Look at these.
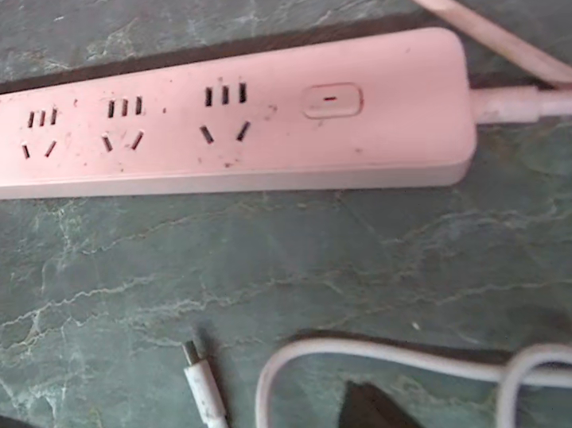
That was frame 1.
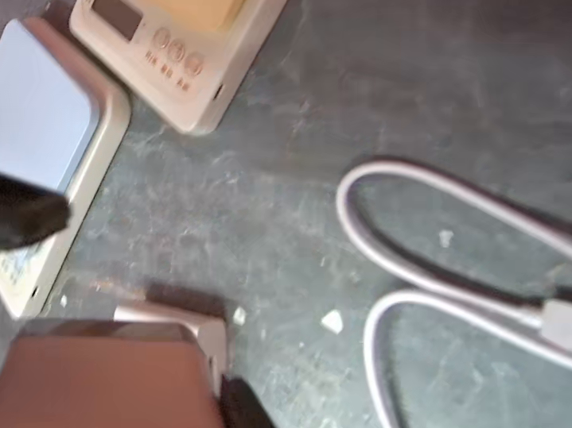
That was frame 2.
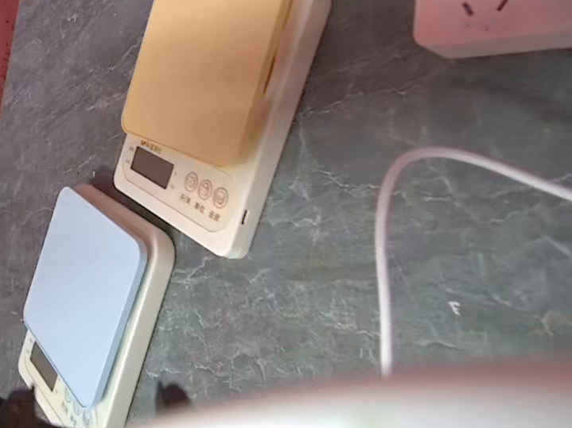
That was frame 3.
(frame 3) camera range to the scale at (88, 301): 40.8 cm.
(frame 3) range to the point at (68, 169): 50.4 cm.
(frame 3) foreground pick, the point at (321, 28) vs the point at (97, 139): The point at (321, 28).
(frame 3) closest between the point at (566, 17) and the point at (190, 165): The point at (566, 17).
